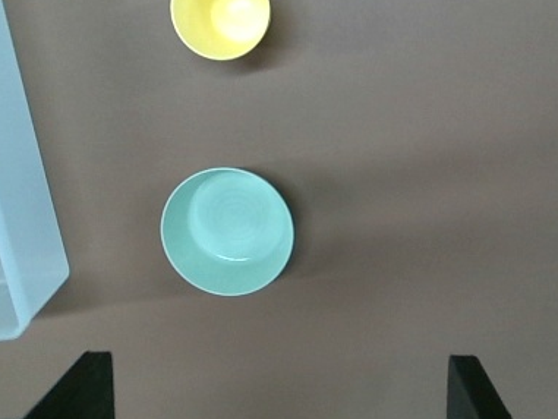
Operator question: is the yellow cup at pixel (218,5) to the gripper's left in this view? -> yes
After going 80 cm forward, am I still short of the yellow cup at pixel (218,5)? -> no
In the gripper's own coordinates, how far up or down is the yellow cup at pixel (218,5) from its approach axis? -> up by 16.1 cm
